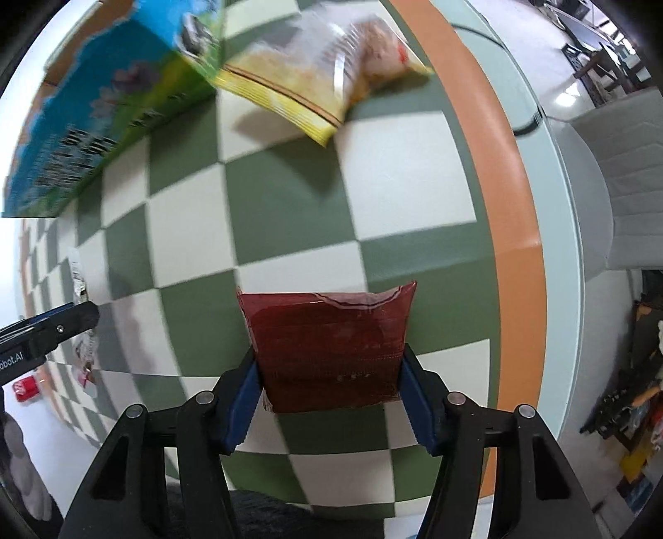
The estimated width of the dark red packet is 6.2 cm.
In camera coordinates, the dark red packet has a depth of 10.0 cm.
